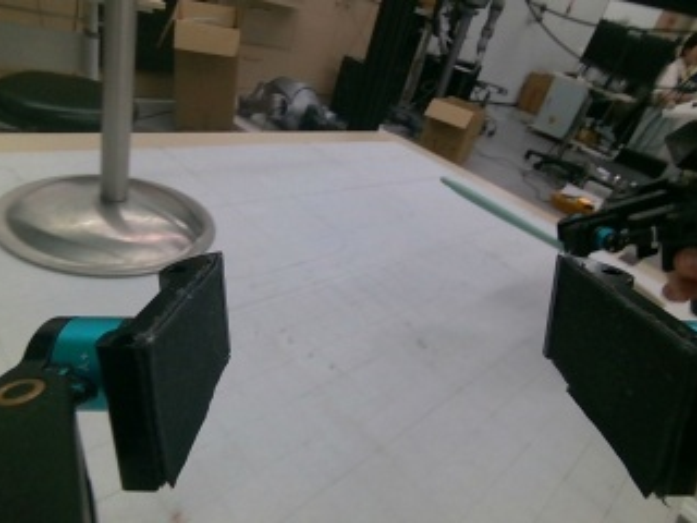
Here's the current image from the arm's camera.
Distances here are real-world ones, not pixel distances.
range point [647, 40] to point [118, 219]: 3.90 m
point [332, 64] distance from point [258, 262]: 3.24 m
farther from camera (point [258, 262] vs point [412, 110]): point [412, 110]
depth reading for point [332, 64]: 3.28 m
